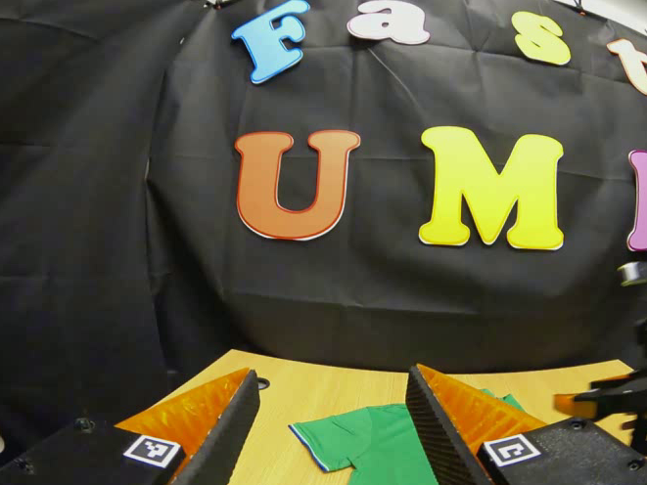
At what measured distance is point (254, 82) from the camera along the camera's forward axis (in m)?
0.752

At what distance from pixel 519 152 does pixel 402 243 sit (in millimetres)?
372

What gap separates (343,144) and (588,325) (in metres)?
0.787

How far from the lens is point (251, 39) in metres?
0.760

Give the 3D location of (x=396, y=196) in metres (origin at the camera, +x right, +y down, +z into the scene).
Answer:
(0.162, -0.117, 0.671)

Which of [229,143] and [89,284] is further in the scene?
[229,143]

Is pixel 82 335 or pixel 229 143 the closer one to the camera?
pixel 82 335

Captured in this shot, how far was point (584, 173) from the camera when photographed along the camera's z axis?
539 millimetres

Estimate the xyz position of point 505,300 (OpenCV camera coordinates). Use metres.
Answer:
(0.391, 0.142, 0.582)

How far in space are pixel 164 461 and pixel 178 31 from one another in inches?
46.04

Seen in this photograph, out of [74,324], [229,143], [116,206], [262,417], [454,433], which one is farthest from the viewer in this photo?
[229,143]

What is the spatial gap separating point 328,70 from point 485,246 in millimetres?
629

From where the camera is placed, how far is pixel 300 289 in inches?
27.71

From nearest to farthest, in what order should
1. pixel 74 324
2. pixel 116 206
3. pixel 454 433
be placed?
pixel 454 433, pixel 74 324, pixel 116 206

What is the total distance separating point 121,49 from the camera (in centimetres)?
57.4

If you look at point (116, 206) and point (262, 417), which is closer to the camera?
point (262, 417)

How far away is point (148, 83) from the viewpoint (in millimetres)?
688

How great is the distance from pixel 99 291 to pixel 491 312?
2.988ft

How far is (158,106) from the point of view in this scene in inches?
28.83

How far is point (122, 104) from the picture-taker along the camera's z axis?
63.2 centimetres

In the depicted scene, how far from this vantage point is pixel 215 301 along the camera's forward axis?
0.752 metres

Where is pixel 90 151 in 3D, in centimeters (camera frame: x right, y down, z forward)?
(-56.9, -25.3, 57.6)

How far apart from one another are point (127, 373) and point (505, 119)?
1.211m
